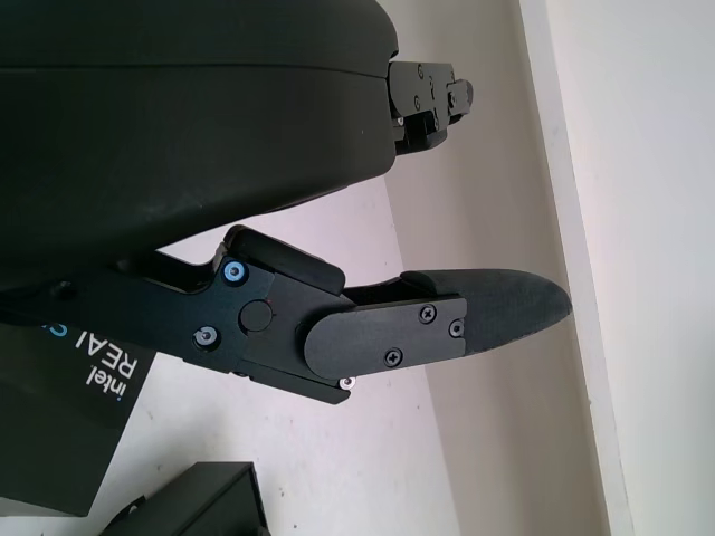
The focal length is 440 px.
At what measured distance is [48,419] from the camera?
108mm

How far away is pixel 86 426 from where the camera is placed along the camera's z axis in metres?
0.117

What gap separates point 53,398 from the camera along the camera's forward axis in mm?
110

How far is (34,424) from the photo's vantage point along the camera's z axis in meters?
0.105

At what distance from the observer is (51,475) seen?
107 mm

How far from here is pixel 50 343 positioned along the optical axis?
0.366ft

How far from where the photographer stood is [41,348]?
0.358 feet

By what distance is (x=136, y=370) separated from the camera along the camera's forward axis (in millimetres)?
136
